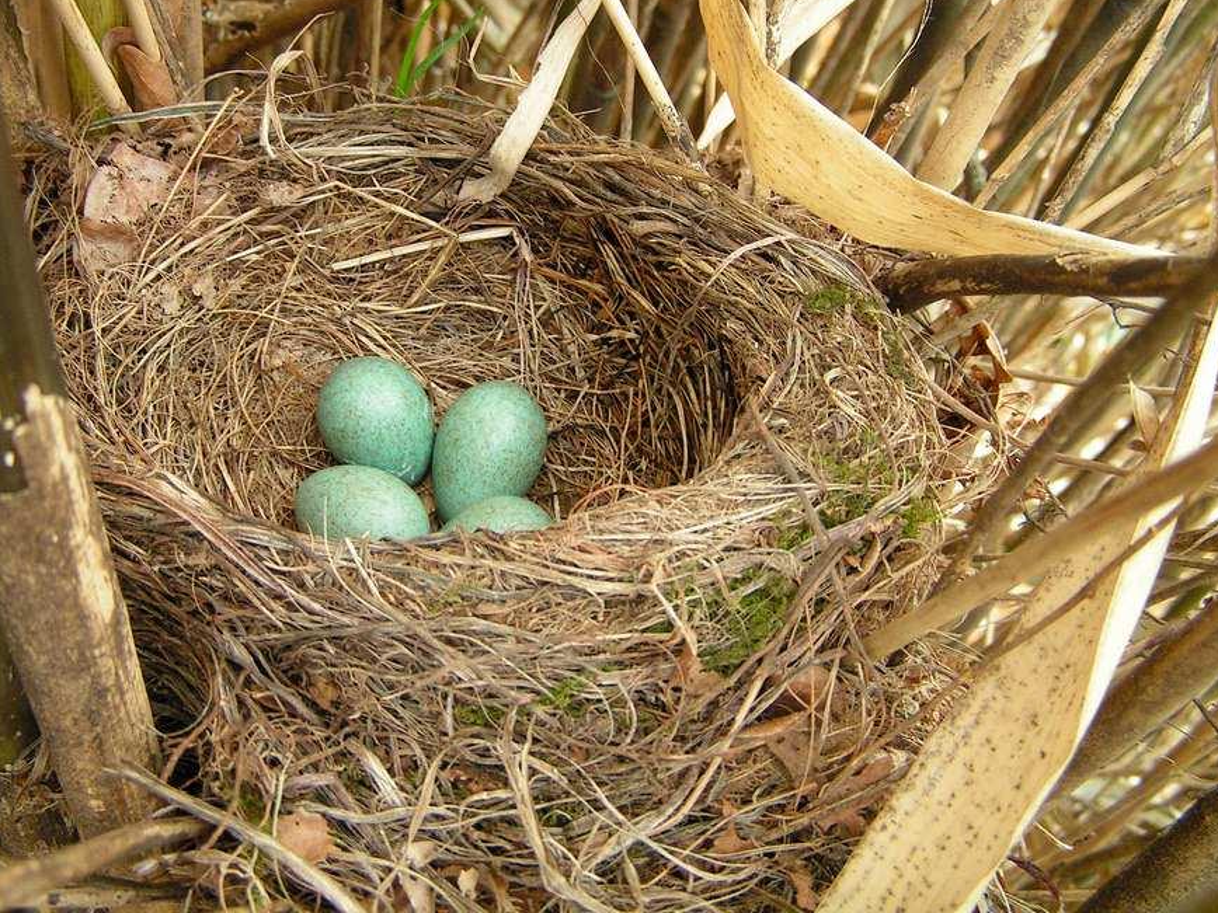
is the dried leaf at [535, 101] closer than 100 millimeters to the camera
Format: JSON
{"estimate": false}
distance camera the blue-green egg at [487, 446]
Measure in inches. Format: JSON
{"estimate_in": 13.3}
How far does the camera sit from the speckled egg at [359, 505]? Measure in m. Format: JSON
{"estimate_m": 0.315}
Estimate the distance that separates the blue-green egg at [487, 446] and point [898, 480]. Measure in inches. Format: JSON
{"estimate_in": 3.4}
